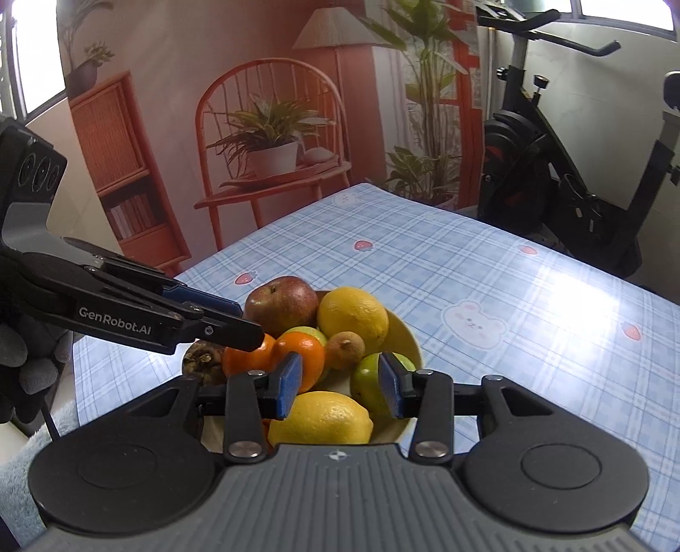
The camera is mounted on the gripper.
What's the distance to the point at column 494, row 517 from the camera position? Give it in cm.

3.6 cm or so.

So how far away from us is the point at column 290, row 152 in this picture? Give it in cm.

Close to 81.8 cm.

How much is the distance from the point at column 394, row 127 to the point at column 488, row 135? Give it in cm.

About 42.5 cm, straight-line.

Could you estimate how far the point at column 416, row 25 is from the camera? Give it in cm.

It's about 68.5 cm away.

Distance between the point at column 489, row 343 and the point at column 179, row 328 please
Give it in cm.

I'd say 25.1 cm.

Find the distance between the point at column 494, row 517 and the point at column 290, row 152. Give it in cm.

I get 88.5 cm.

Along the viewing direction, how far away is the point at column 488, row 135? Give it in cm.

It's about 99.9 cm away.

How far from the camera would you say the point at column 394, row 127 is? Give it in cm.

85.8 cm or so.

